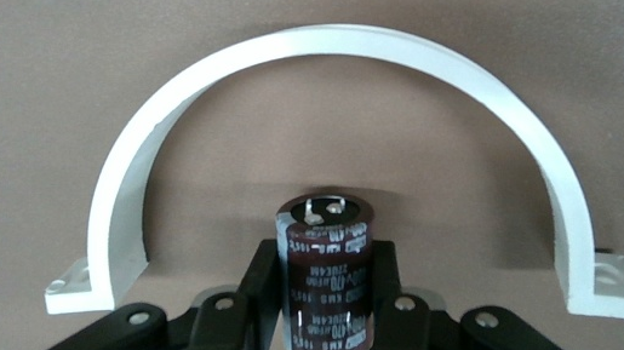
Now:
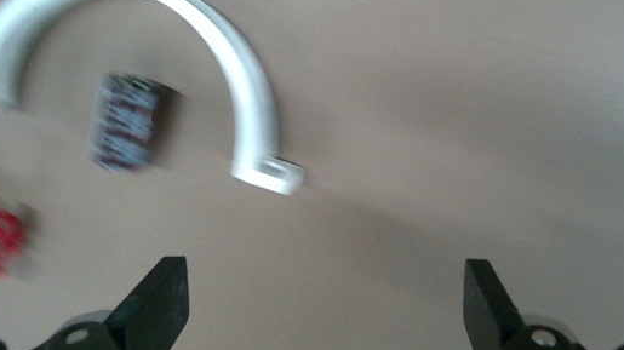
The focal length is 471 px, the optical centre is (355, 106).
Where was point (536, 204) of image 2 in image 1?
out of view
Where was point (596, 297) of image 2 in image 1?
out of view
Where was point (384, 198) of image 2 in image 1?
out of view
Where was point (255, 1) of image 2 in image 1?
[509, 15]
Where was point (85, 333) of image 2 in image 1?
on the gripper
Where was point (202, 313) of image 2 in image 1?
out of view
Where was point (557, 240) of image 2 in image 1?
out of view
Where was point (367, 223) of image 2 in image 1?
out of view
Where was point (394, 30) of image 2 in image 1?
out of view
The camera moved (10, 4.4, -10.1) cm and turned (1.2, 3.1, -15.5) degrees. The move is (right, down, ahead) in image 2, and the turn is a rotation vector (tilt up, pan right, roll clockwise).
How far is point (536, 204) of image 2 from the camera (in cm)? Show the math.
Same point in image 1: out of view, so can't triangulate
Depth ≈ 26.1 cm
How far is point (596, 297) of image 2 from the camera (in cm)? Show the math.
Same point in image 1: out of view, so can't triangulate
Depth ≈ 26.9 cm
